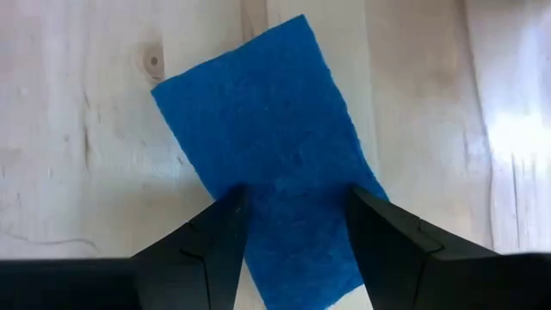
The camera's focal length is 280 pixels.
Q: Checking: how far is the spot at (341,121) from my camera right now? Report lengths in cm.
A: 10.8
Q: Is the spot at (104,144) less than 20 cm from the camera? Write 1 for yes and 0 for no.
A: 1
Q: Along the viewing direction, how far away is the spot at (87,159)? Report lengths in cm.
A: 10.9
